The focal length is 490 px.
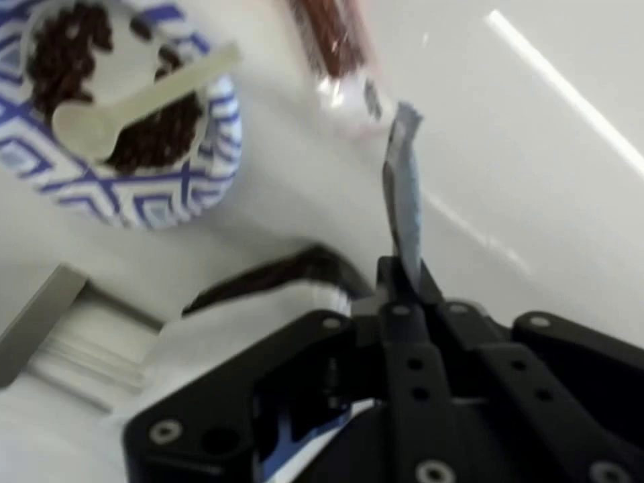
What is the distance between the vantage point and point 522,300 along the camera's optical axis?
0.331 meters

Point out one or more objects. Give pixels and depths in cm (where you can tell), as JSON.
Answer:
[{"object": "thin blue-grey strip", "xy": [406, 194]}, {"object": "pale spoon", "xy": [145, 102], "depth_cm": 23.5}]

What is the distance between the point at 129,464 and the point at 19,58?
0.260 m

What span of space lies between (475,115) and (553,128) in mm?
39

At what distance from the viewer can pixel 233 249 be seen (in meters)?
0.342

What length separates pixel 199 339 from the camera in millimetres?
303

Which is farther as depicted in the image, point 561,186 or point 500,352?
point 561,186

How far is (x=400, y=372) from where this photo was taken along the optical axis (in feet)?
0.311

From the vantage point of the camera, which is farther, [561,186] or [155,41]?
[561,186]

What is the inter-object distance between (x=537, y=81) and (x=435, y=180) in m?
0.071

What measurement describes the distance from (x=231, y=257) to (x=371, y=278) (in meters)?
0.100

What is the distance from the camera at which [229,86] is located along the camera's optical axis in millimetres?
225

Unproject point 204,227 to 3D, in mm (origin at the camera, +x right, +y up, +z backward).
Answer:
(-79, 10, -332)

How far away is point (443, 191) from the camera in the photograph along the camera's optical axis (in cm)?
28.5

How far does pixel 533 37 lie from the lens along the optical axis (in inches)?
8.82

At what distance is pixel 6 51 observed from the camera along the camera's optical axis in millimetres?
250

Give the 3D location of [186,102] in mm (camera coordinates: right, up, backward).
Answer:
(-74, 76, -267)

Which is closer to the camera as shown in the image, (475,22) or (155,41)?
(475,22)
